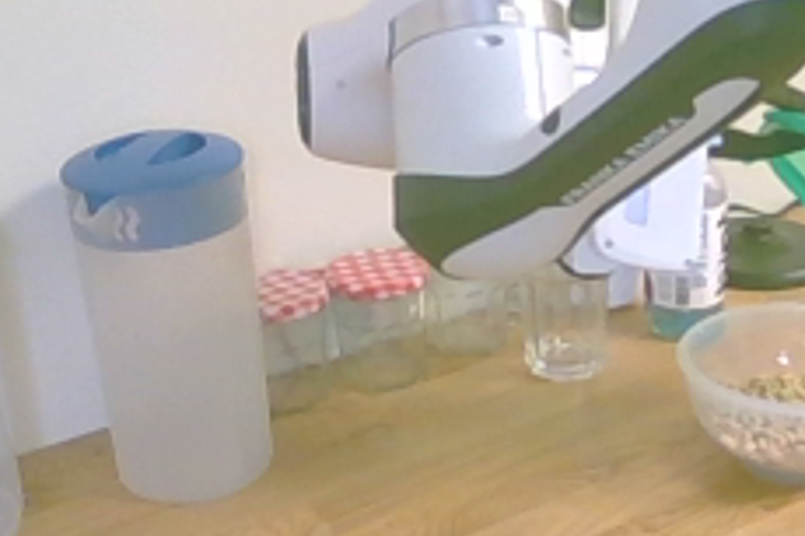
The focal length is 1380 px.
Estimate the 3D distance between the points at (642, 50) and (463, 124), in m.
0.125
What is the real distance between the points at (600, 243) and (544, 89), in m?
0.182
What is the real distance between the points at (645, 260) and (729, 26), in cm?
32.6
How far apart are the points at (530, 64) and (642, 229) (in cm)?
20.1
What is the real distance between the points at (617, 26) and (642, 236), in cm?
12.9
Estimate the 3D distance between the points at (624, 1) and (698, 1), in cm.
27.4
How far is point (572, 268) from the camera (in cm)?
85.2
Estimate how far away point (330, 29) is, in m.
0.760
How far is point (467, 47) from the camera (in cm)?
67.9
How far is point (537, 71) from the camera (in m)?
0.679
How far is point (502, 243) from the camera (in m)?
0.669
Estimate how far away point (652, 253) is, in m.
0.849
